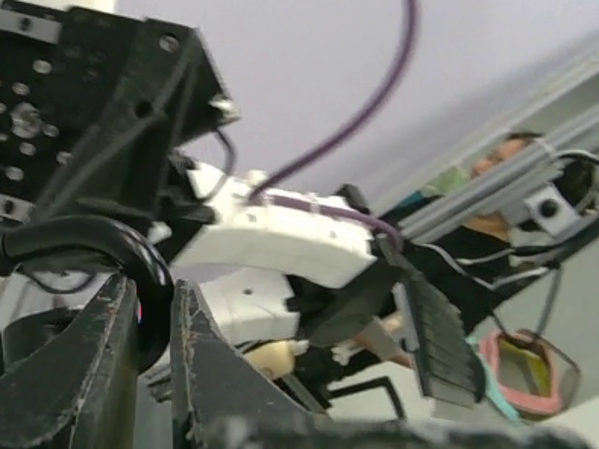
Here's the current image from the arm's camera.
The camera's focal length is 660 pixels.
**Question:** Estimate the distance from the camera to the surface at [291, 329]. (Unit: inches)
**Answer:** 23.1 inches

**Question:** How far is the surface at [357, 408] from me, looking through this camera, in inches?
**Answer:** 85.7 inches

**Question:** Looking at this photo, what's the depth of the surface at [513, 335], in inches?
**Answer:** 117.7 inches

**Question:** Could you tell me how far apart the surface at [392, 345] and the surface at [260, 41] really are, in inches?
**Answer:** 18.3 inches

